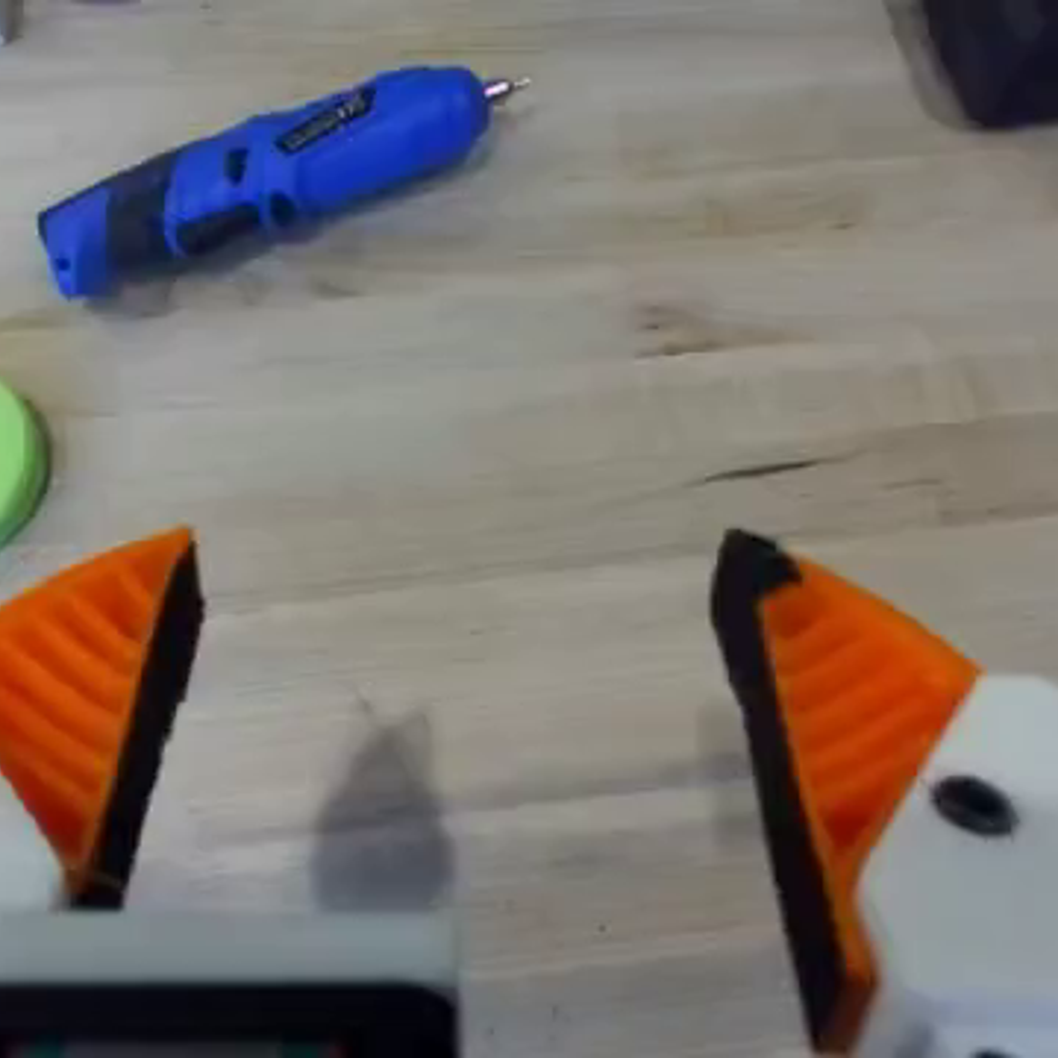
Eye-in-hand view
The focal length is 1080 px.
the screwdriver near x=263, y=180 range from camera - 45 centimeters
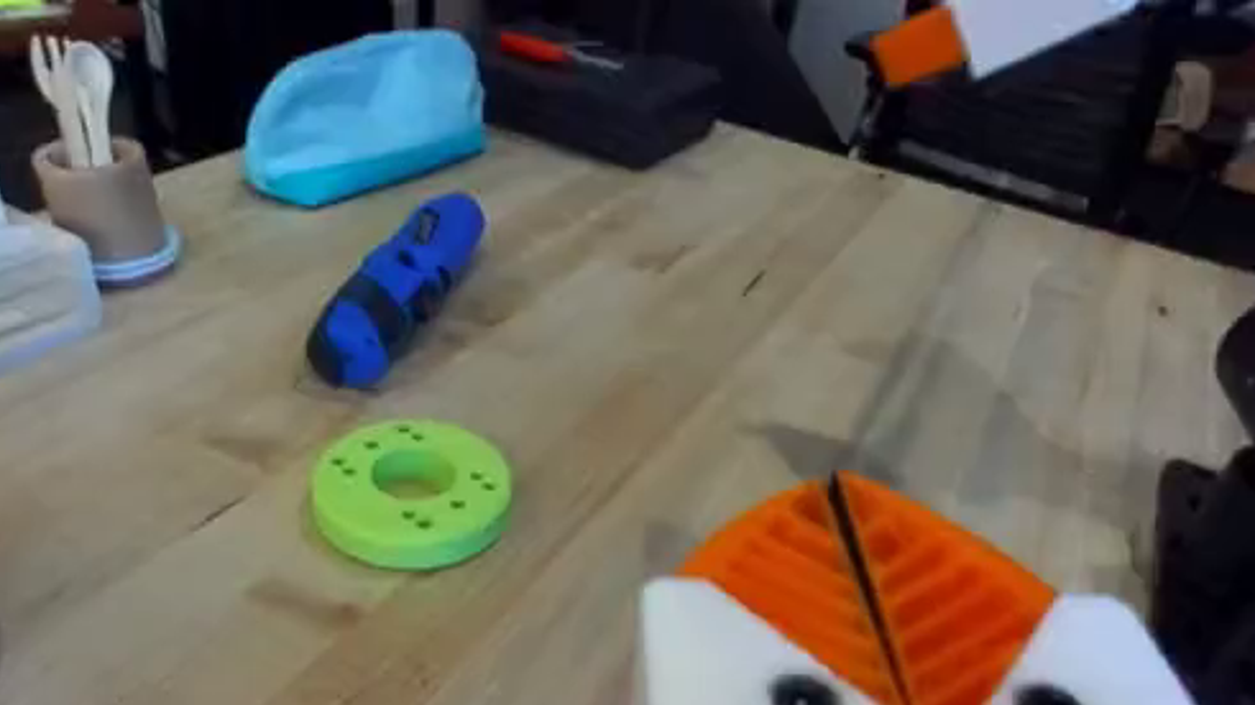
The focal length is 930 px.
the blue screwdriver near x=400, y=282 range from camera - 52 centimeters
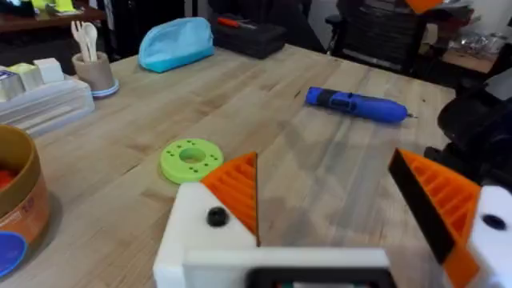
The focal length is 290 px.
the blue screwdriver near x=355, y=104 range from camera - 59 centimeters
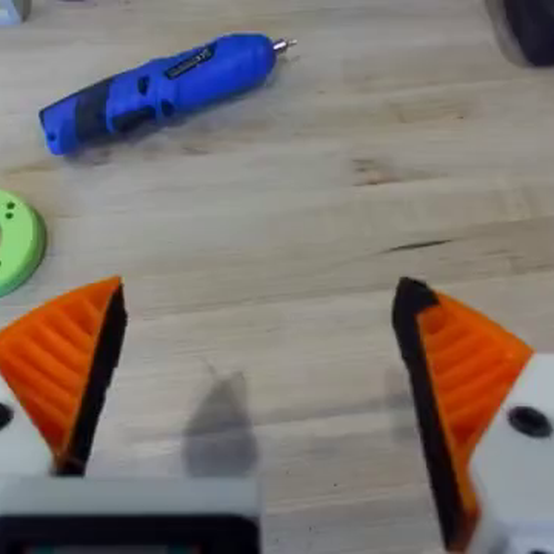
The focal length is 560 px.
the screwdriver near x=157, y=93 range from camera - 45 centimeters
